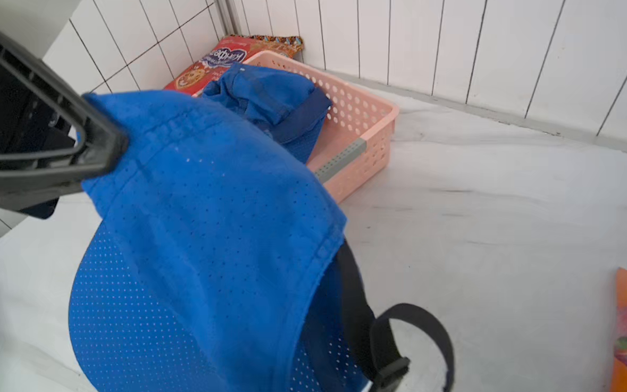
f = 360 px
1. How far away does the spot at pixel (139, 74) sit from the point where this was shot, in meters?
0.699 meters
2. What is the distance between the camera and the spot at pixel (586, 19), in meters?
0.460 meters
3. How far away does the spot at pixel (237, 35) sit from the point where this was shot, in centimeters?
82.4 centimeters
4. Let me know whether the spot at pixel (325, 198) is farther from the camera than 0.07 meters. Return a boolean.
True
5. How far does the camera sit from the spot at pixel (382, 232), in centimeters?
44.7 centimeters
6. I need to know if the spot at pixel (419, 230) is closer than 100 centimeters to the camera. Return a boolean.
True
